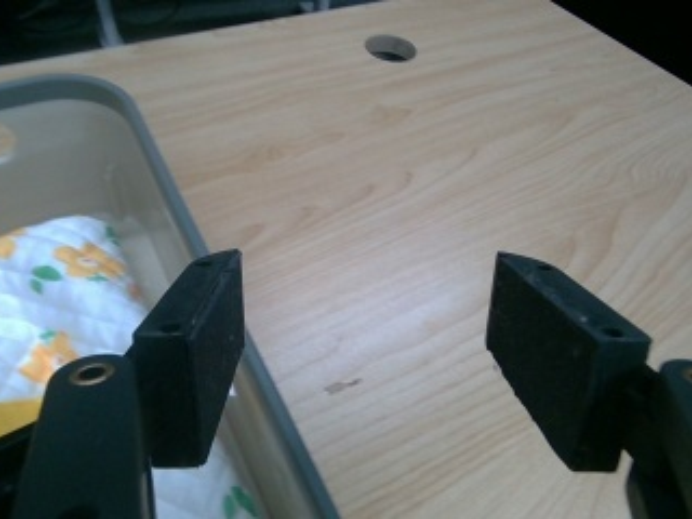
Which of the grey plastic bin @ (178, 221) and the spot at (639, 312) is at the front, depth-wise? Return JSON.

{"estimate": "grey plastic bin @ (178, 221)"}

Calculate the distance from the folded white flower-print cloth @ (5, 297) to the grey plastic bin @ (178, 221). Measure in cm. Return JSON.

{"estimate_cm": 9.5}

Compare the depth of the spot at (202, 368) and the folded white flower-print cloth @ (5, 297). Which is farther? Return JSON.

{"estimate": "folded white flower-print cloth @ (5, 297)"}

Estimate the distance between the camera and the spot at (680, 247). Measure in cm. Return JSON.

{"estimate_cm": 33.1}

Please tell me the depth of the spot at (5, 355) as seen from the camera. Measure in cm. Return JSON.

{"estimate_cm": 18.5}

depth check: the spot at (554, 57) vs the spot at (318, 321), which is farther
Return JSON.

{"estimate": "spot at (554, 57)"}

